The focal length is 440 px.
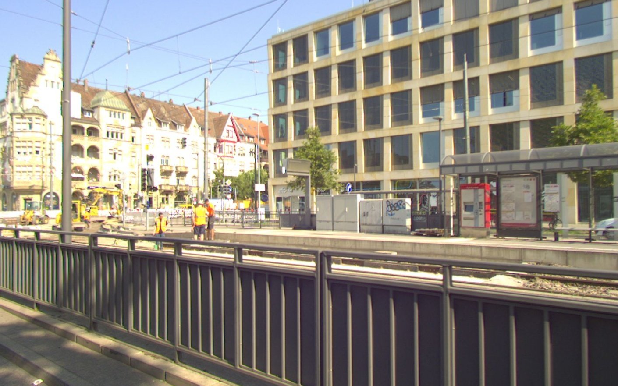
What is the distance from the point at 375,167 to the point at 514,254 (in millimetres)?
28210

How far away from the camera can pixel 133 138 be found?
77577 millimetres

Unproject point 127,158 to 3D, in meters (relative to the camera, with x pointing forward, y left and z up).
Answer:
(74.08, 31.50, 5.86)

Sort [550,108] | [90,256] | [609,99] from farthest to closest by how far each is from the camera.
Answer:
[550,108] > [609,99] > [90,256]

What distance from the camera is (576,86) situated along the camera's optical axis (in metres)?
30.9

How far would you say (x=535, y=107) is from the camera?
32260 millimetres

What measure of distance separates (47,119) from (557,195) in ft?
233

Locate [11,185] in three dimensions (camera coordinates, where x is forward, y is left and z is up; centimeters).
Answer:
(6262, 4441, 109)

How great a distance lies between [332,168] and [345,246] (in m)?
20.3

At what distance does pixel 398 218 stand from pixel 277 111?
30659 millimetres

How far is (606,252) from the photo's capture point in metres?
10.7

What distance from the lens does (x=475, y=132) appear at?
114 feet

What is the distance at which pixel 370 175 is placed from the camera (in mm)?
39632

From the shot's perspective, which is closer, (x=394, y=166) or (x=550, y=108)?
(x=550, y=108)

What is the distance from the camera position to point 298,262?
12696 mm

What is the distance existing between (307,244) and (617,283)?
9431 millimetres

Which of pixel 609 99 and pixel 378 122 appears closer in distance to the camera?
pixel 609 99

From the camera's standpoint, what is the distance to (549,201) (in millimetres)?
15323

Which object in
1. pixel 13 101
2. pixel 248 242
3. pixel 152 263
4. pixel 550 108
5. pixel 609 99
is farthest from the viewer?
pixel 13 101

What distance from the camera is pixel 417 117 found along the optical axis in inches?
1468

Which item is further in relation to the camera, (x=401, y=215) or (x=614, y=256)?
(x=401, y=215)

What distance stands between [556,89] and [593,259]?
24568 mm

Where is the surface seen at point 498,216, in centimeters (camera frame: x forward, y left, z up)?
(1621, -678, -84)
